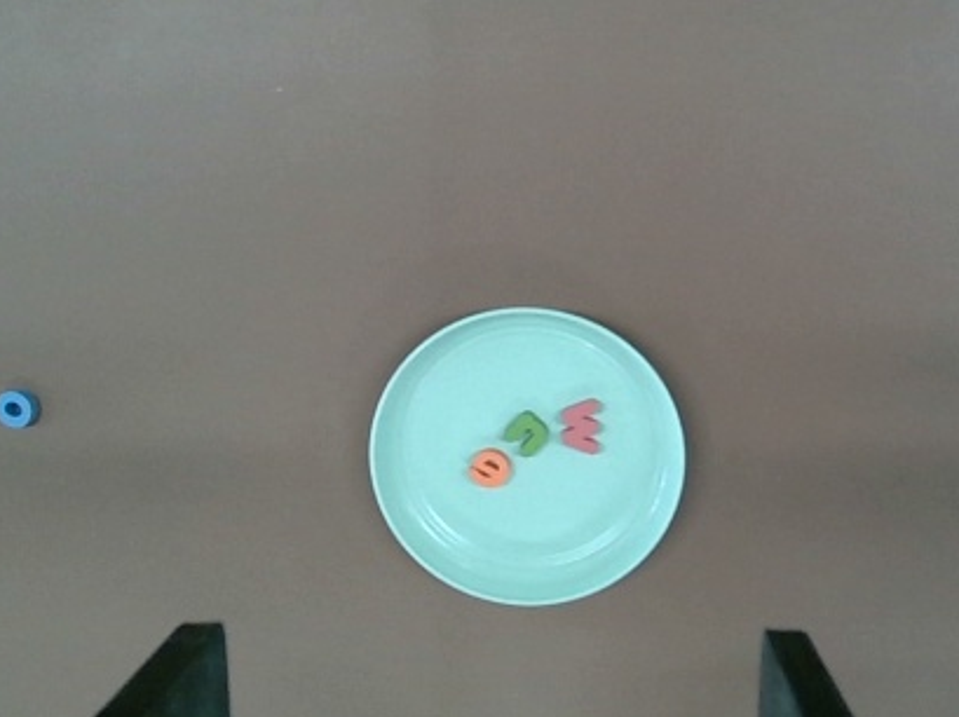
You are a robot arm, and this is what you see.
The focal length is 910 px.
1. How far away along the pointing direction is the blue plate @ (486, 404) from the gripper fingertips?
41.7 centimeters ahead.
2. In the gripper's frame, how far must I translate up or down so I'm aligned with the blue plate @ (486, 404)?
Go 4.3 centimeters down.
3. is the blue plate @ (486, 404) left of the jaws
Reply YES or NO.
YES
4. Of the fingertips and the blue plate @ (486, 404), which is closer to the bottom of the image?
The fingertips are nearer the bottom of the image than the blue plate @ (486, 404).
